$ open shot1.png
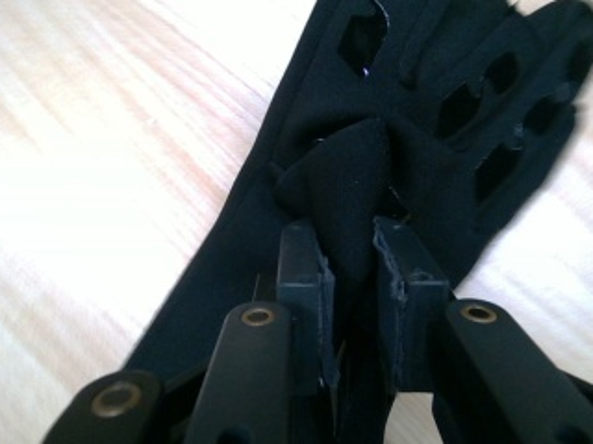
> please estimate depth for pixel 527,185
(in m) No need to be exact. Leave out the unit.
0.11
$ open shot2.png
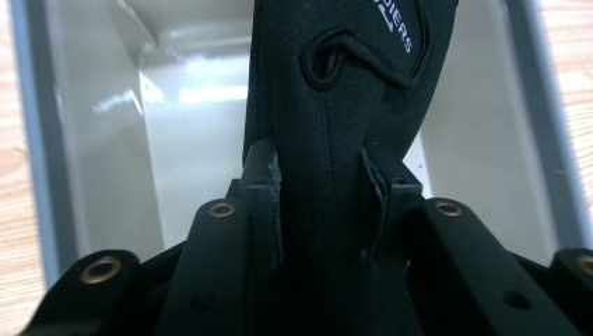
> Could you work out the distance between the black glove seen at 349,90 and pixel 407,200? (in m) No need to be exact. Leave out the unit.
0.04
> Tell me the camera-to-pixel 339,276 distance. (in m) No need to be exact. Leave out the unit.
0.10
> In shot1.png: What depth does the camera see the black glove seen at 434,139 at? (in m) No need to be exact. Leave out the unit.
0.10
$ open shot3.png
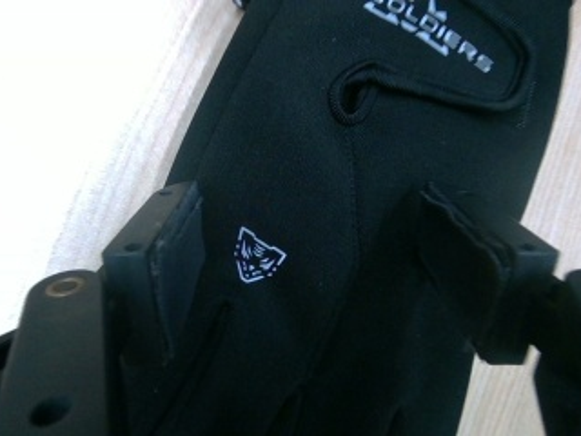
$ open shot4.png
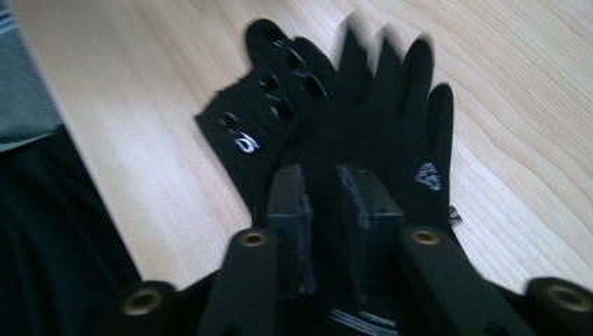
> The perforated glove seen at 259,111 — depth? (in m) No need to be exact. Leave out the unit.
0.19
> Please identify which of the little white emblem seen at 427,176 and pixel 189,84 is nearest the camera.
little white emblem seen at 427,176
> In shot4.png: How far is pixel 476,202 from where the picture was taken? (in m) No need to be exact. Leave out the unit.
0.18
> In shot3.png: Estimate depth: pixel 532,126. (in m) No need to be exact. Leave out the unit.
0.11
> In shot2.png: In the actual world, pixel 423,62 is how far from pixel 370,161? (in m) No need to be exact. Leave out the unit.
0.04
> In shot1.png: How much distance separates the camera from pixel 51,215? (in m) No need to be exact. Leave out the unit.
0.13
